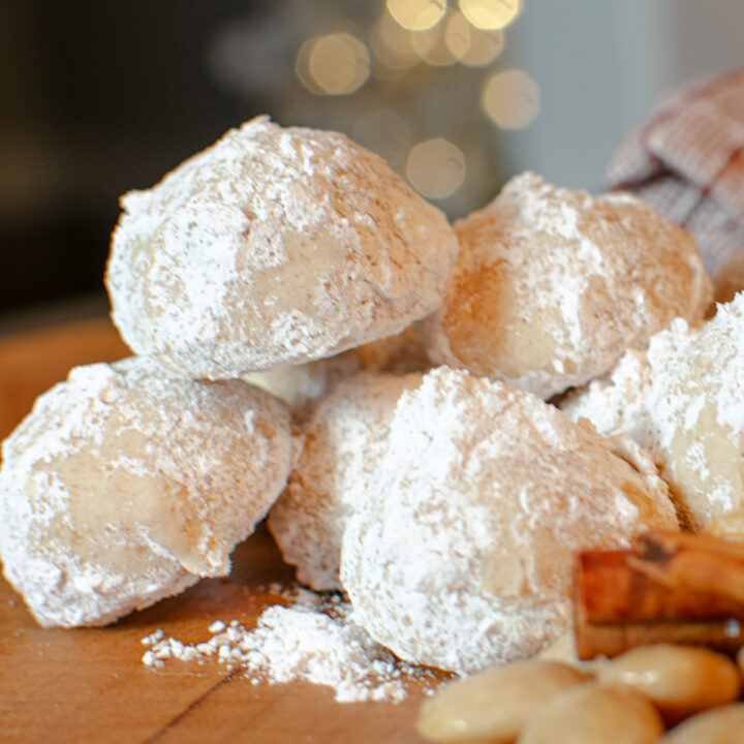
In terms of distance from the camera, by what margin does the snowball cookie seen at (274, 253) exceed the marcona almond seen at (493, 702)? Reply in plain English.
Close to 1.2 inches.

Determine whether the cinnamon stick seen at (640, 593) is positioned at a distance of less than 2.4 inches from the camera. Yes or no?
no

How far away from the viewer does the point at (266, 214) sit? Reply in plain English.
Around 6.4 inches.

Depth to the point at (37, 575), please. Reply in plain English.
Around 6.7 inches.

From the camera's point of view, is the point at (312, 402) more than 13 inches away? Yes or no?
no

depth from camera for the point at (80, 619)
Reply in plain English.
Looks like 6.9 inches.

